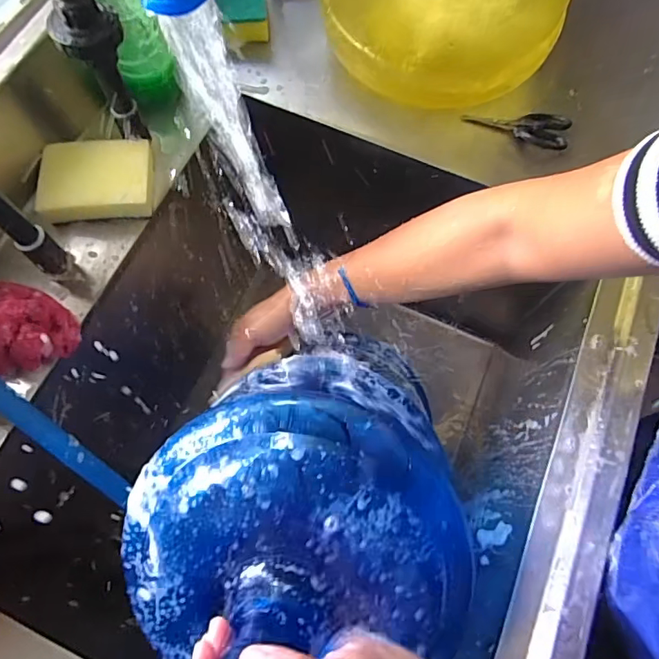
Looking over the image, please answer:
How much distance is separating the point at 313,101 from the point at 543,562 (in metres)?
0.491

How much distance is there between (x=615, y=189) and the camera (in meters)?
0.285

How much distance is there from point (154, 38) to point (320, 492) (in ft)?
1.420

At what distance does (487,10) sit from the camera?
0.527 meters

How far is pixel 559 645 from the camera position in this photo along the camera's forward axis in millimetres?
359

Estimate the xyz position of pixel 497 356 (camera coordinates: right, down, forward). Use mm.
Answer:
(268, 43, 785)

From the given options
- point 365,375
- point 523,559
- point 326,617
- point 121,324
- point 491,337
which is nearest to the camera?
point 326,617

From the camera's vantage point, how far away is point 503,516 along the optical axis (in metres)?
0.440

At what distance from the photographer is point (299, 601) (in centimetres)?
29.4

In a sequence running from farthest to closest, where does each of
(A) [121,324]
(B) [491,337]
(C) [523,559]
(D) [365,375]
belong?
(B) [491,337] → (A) [121,324] → (D) [365,375] → (C) [523,559]

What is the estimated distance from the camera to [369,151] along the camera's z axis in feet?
1.777

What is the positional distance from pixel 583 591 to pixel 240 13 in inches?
24.86

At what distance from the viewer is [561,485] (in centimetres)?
40.1

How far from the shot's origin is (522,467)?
450 millimetres

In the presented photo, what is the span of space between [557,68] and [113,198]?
0.491 meters

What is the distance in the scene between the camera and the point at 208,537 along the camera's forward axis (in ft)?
1.029

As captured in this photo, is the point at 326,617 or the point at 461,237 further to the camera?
the point at 461,237

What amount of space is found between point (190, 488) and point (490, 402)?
52.7cm

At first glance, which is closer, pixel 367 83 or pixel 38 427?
pixel 38 427

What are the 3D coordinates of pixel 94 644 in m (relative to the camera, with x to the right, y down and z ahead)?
(-0.183, 0.245, 0.381)

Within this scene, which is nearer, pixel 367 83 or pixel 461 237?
pixel 461 237

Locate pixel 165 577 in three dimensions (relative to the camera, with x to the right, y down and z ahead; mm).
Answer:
(-108, 163, 322)

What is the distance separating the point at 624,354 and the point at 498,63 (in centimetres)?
30.5
